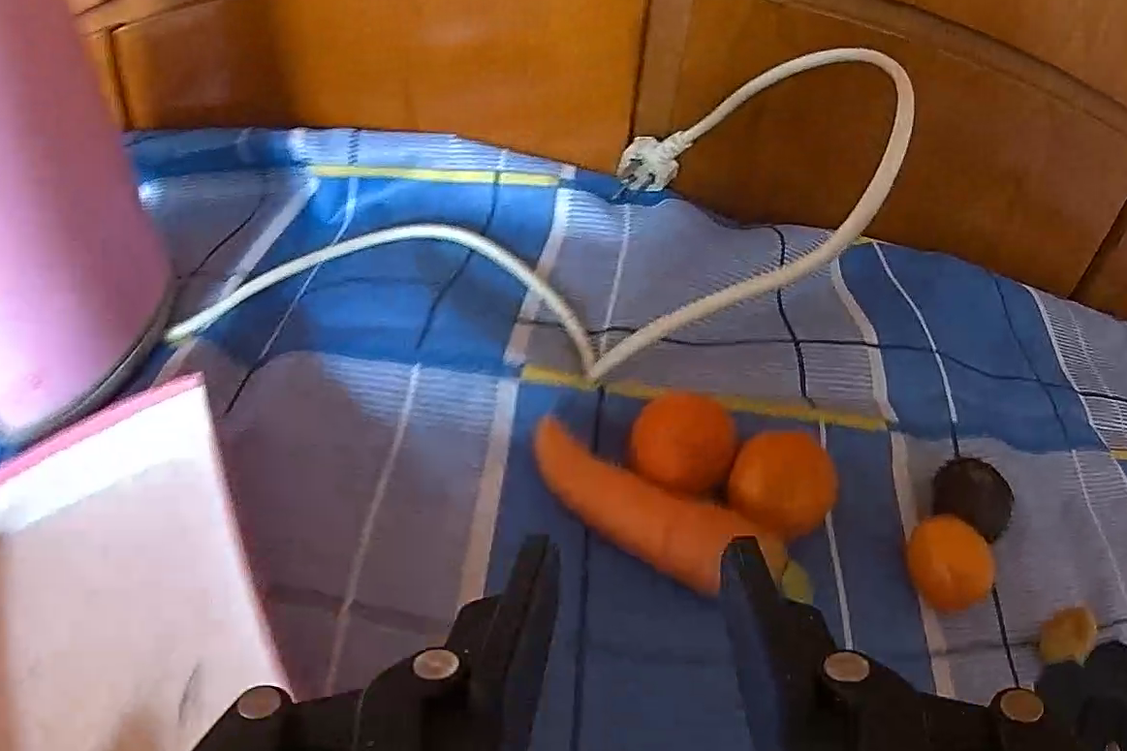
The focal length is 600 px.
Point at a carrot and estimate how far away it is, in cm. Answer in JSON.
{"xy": [682, 535], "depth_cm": 18.7}
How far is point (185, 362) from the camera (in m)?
0.218
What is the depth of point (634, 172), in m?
0.333
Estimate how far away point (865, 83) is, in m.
0.298
